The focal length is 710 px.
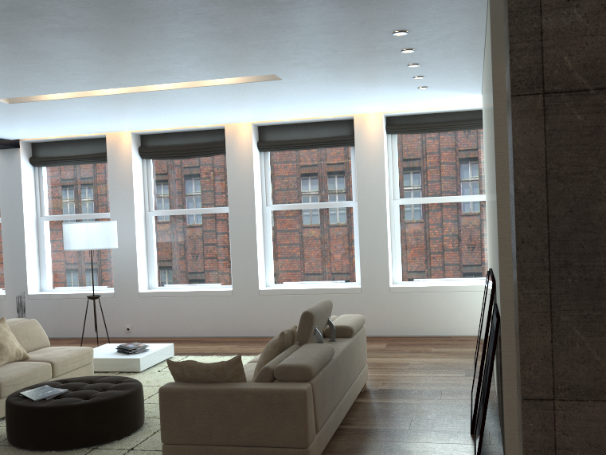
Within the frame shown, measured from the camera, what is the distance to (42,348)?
7546mm

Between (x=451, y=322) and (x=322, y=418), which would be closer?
(x=322, y=418)

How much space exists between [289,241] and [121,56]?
4917mm

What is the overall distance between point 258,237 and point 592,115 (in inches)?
311

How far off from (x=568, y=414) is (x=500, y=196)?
7.19 feet

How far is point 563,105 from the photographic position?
2.29m

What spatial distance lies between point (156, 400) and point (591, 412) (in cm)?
496

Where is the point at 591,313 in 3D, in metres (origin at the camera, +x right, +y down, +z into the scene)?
(0.94, 0.28, 2.28)

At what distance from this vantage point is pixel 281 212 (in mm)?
10173

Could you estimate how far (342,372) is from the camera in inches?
221

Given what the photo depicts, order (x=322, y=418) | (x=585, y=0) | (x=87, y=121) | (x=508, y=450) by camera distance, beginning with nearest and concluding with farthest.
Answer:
(x=585, y=0)
(x=508, y=450)
(x=322, y=418)
(x=87, y=121)

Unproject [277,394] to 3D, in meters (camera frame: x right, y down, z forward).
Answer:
(-0.16, 1.05, 4.44)

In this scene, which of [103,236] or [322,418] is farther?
[103,236]

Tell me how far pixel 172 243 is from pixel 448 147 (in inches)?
168

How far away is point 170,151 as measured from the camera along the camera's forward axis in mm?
10427

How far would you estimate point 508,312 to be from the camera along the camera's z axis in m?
4.32

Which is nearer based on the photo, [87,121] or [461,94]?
[461,94]

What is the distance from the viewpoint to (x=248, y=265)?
9.96m

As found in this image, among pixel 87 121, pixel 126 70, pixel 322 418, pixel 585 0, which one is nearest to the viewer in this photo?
pixel 585 0

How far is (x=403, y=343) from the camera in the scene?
29.3 ft

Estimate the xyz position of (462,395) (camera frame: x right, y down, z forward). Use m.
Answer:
(1.43, 1.51, 6.31)

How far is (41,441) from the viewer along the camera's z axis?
5.20 meters

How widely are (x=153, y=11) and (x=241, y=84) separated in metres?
2.56
